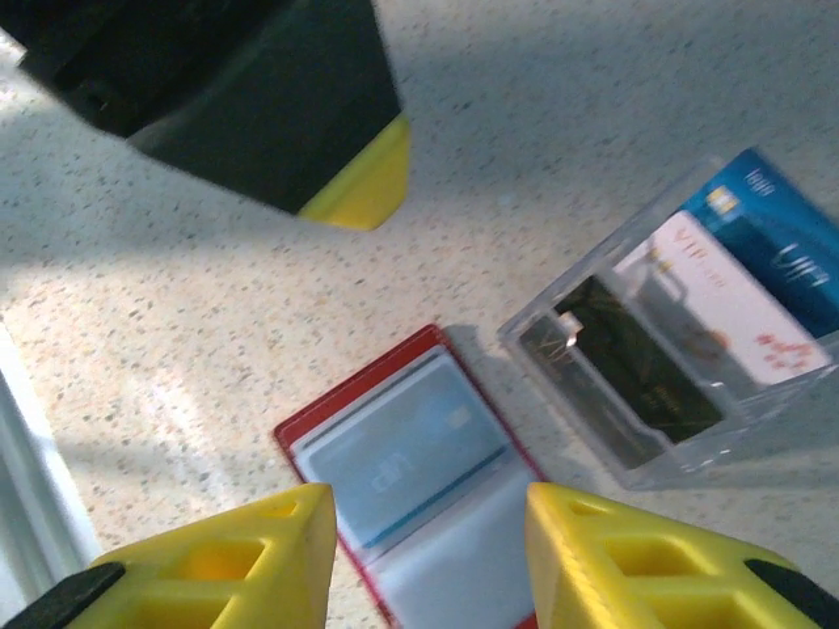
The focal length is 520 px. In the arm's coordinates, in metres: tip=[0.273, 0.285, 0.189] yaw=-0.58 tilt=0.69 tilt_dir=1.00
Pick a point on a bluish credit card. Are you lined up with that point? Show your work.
Bluish credit card: at (400, 461)
Where the gripper would land if it went straight down: (431, 467)
Gap right in the image ≈ -0.015 m
Gap up in the image ≈ 0.003 m
Image right, in the arm's axes = (cos(yaw), sin(yaw)) = (cos(-0.58), sin(-0.58)) = (0.836, -0.548)
Image up, in the arm's axes = (-sin(yaw), cos(yaw)) = (0.548, 0.836)
Move = gap right * image right + gap up * image up = -0.015 * (0.836, -0.548) + 0.003 * (0.548, 0.836) = (-0.011, 0.011) m
Goal = tip + move = (0.273, 0.285) + (-0.011, 0.011) = (0.262, 0.296) m
Distance to move = sqrt((-0.011)^2 + 0.011^2) = 0.016 m
Lined up (within 0.02 m)? 0.016 < 0.02, so yes
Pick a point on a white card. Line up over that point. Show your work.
White card: at (715, 308)
Where the gripper would land if it went straight down: (431, 467)
Gap right in the image ≈ 0.129 m
Gap up in the image ≈ 0.069 m
Image right, in the arm's axes = (cos(yaw), sin(yaw)) = (cos(-0.58), sin(-0.58)) = (0.836, -0.548)
Image up, in the arm's axes = (-sin(yaw), cos(yaw)) = (0.548, 0.836)
Move = gap right * image right + gap up * image up = 0.129 * (0.836, -0.548) + 0.069 * (0.548, 0.836) = (0.146, -0.013) m
Goal = tip + move = (0.273, 0.285) + (0.146, -0.013) = (0.419, 0.272) m
Distance to move = sqrt(0.146^2 + (-0.013)^2) = 0.147 m
Lined up before moving (within 0.02 m)? 0.147 >= 0.02, so no
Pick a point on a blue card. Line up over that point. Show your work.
Blue card: at (776, 248)
Where the gripper would land if it went straight down: (431, 467)
Gap right in the image ≈ 0.153 m
Gap up in the image ≈ 0.093 m
Image right, in the arm's axes = (cos(yaw), sin(yaw)) = (cos(-0.58), sin(-0.58)) = (0.836, -0.548)
Image up, in the arm's axes = (-sin(yaw), cos(yaw)) = (0.548, 0.836)
Move = gap right * image right + gap up * image up = 0.153 * (0.836, -0.548) + 0.093 * (0.548, 0.836) = (0.179, -0.006) m
Goal = tip + move = (0.273, 0.285) + (0.179, -0.006) = (0.452, 0.279) m
Distance to move = sqrt(0.179^2 + (-0.006)^2) = 0.179 m
Lined up before moving (within 0.02 m)? 0.179 >= 0.02, so no
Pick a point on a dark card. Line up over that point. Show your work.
Dark card: at (629, 366)
Where the gripper would land if it went straight down: (431, 467)
Gap right in the image ≈ 0.093 m
Gap up in the image ≈ 0.046 m
Image right, in the arm's axes = (cos(yaw), sin(yaw)) = (cos(-0.58), sin(-0.58)) = (0.836, -0.548)
Image up, in the arm's axes = (-sin(yaw), cos(yaw)) = (0.548, 0.836)
Move = gap right * image right + gap up * image up = 0.093 * (0.836, -0.548) + 0.046 * (0.548, 0.836) = (0.103, -0.013) m
Goal = tip + move = (0.273, 0.285) + (0.103, -0.013) = (0.376, 0.272) m
Distance to move = sqrt(0.103^2 + (-0.013)^2) = 0.104 m
Lined up before moving (within 0.02 m)? 0.104 >= 0.02, so no
